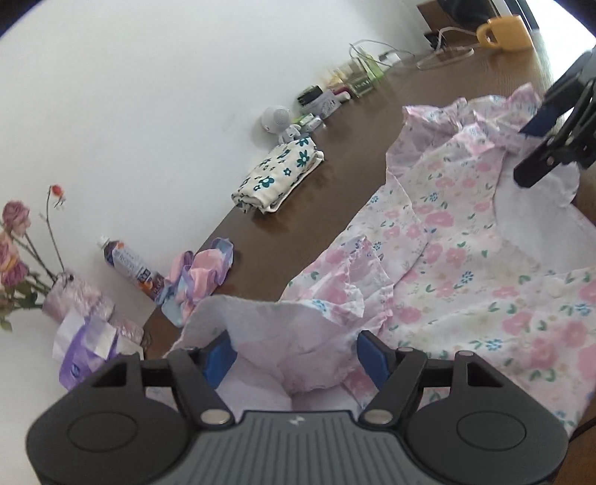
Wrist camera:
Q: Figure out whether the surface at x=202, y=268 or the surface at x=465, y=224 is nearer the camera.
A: The surface at x=465, y=224.
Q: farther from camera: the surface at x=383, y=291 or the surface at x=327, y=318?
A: The surface at x=383, y=291.
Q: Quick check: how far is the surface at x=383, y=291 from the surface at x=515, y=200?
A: About 13.8 cm.
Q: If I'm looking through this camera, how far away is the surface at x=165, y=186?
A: About 59.8 cm.
